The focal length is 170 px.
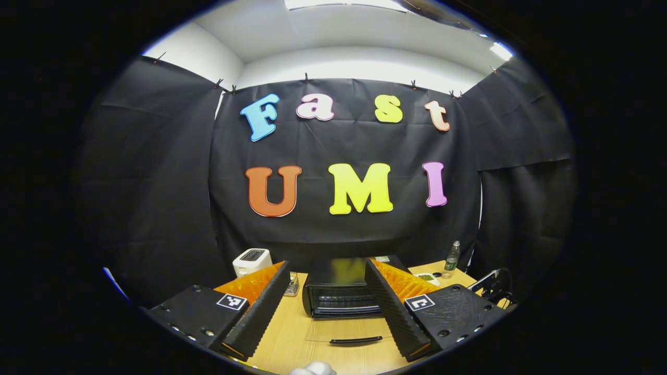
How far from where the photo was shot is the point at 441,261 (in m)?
0.692

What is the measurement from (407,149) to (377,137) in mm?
191

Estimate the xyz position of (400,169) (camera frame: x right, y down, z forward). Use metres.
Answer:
(0.378, -0.137, 0.844)

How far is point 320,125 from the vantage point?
2.794 ft

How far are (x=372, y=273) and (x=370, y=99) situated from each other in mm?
1054

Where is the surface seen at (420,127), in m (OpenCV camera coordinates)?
(0.533, -0.432, 0.831)

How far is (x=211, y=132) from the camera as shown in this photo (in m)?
0.739

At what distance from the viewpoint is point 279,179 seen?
0.829 metres

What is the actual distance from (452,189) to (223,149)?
1.402 metres

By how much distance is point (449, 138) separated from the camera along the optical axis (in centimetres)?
82.4

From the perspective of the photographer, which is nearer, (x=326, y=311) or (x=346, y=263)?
(x=326, y=311)

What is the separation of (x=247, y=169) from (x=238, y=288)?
0.878 meters

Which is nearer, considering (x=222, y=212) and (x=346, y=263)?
(x=346, y=263)

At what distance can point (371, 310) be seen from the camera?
388 mm

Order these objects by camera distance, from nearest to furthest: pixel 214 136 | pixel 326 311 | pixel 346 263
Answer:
pixel 326 311 → pixel 346 263 → pixel 214 136

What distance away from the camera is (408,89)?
852mm

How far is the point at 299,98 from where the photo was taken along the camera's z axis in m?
0.861

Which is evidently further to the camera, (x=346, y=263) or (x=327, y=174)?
(x=327, y=174)

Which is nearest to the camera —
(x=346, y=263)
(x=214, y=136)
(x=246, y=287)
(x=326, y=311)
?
(x=246, y=287)

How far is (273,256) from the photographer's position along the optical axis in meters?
0.794

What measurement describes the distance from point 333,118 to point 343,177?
0.388m

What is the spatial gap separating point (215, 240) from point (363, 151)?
1.004m

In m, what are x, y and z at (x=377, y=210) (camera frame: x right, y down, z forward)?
(0.238, 0.112, 0.833)
